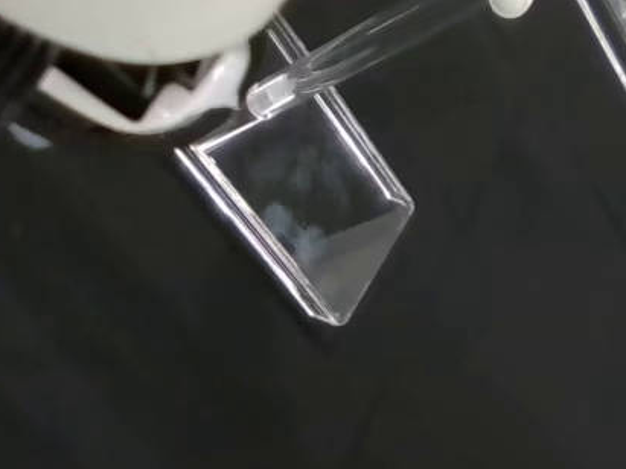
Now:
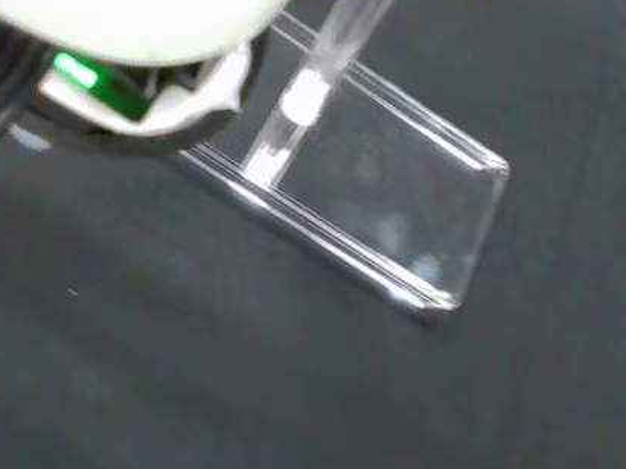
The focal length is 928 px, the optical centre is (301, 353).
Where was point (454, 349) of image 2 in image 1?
[331, 363]
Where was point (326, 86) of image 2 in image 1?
[292, 95]
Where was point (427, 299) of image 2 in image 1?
[319, 311]
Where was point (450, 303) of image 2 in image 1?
[336, 320]
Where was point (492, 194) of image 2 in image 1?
[395, 227]
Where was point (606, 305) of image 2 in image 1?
[454, 351]
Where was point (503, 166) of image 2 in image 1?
[408, 202]
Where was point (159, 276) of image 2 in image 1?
[103, 236]
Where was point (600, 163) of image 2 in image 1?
[482, 222]
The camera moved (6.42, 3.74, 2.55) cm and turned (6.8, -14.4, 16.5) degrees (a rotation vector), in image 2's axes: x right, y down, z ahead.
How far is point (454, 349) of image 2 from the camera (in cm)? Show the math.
Same point in image 1: (331, 363)
Lens distortion: small
Without the rotation = (331, 363) rotated by (-6.8, 14.4, -16.5) degrees = (588, 431)
Disparity in x = 588 - 454 = 134 px
Pixels from centre = 588 - 301 = 287 px
Depth = (focal length * move right - pixels from centre * move ahead) / disparity = (928 * 6.42 - 287 * 2.55) / 134 = (5957.76 - 731.85) / 134 = 5225.91 / 134 = 39.0 cm
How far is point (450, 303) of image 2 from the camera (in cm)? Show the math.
Same point in image 1: (336, 320)
Lens distortion: small
Without the rotation = (336, 320) rotated by (-6.8, 14.4, -16.5) degrees = (579, 387)
Disparity in x = 579 - 450 = 129 px
Pixels from centre = 579 - 301 = 278 px
Depth = (focal length * move right - pixels from centre * move ahead) / disparity = (928 * 6.42 - 278 * 2.55) / 129 = (5957.76 - 708.9) / 129 = 5248.86 / 129 = 40.7 cm
